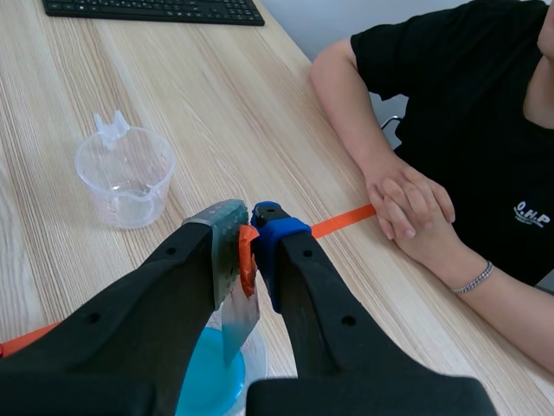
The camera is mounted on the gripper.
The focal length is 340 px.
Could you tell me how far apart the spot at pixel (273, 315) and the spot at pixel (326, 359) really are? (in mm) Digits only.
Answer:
341
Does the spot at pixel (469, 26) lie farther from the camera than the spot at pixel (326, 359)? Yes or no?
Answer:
yes
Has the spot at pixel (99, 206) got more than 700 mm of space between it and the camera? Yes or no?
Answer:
no
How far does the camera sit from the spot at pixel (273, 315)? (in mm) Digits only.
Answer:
388
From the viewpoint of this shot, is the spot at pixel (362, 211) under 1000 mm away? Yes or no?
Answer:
yes
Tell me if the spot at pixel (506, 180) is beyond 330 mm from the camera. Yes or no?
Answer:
yes
